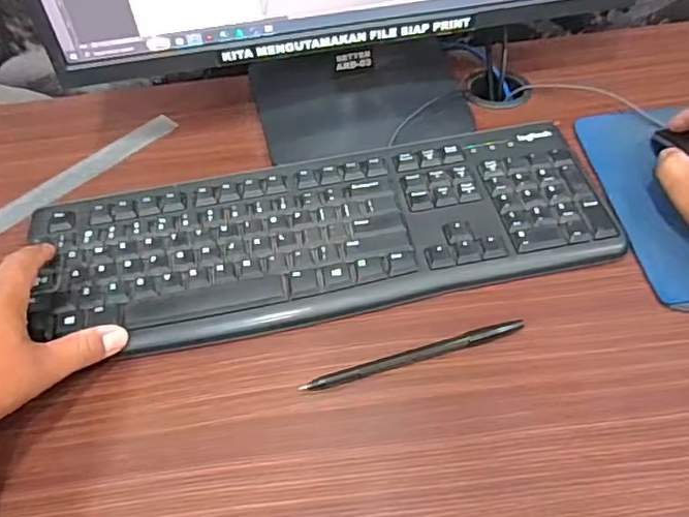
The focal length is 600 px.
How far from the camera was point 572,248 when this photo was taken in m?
0.430

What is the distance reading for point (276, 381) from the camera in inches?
15.38

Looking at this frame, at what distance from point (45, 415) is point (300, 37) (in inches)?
13.62

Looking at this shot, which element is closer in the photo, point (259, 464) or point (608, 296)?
point (259, 464)

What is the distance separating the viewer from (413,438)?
358mm

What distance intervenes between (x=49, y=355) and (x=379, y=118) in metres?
0.335

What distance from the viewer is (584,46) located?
0.633m

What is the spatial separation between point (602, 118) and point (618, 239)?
0.510 ft

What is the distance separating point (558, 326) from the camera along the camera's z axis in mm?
403

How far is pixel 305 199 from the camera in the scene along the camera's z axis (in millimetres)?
473

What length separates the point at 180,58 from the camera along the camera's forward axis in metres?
0.503

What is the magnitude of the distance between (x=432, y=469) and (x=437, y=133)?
296mm

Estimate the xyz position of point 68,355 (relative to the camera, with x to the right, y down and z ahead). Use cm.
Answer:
(-16.8, 5.9, 36.7)

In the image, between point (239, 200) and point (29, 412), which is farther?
point (239, 200)

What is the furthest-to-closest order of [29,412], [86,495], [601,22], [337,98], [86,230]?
[601,22], [337,98], [86,230], [29,412], [86,495]

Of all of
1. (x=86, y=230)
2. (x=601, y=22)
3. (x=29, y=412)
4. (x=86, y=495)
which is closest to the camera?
(x=86, y=495)

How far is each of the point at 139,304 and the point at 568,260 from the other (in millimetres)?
303

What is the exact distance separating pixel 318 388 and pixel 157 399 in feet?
0.349

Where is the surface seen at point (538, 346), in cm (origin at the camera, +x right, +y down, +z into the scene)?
(12.6, 5.7, 39.1)

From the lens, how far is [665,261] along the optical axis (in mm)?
429

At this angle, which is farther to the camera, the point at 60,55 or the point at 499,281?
the point at 60,55

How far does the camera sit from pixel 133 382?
1.323 feet

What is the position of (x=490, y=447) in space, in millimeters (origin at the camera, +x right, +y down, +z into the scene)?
(85, 109, 350)
